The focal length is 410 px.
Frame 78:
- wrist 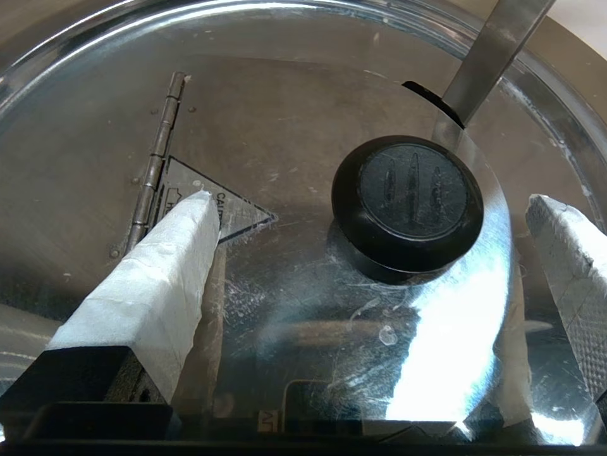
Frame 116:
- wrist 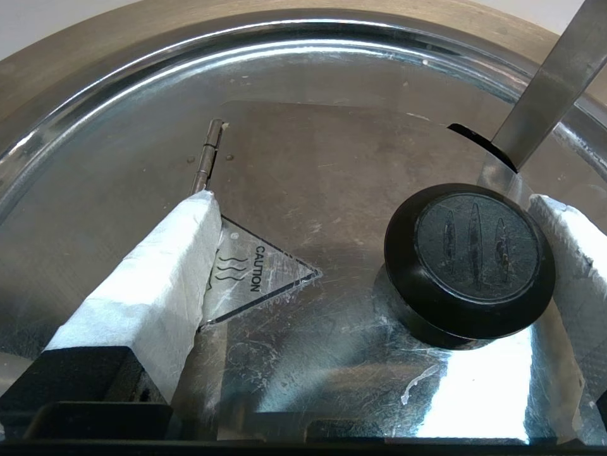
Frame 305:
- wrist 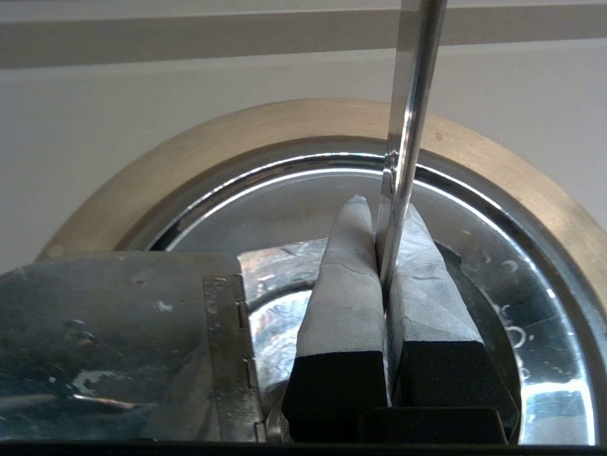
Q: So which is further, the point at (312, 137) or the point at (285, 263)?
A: the point at (312, 137)
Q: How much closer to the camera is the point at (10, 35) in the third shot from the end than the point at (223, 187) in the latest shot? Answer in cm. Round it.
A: 6 centimetres
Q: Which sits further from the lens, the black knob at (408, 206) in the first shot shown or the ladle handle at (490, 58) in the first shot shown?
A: the ladle handle
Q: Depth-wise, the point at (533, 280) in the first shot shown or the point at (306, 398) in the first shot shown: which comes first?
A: the point at (306, 398) in the first shot shown
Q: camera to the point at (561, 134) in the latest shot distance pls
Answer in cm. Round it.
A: ~27 centimetres
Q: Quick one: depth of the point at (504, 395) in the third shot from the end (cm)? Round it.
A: ~12 centimetres
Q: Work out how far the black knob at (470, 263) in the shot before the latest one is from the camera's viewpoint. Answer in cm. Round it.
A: ~10 centimetres
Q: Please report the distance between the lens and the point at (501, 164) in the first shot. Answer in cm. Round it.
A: ~16 centimetres
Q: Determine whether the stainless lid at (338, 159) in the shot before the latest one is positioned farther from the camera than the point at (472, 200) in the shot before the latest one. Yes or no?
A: yes
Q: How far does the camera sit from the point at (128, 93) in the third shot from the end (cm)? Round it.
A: ~17 centimetres
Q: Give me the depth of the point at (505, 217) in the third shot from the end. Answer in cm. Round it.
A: ~14 centimetres
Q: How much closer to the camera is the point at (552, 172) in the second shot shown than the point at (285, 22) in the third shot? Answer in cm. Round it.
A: 11 centimetres
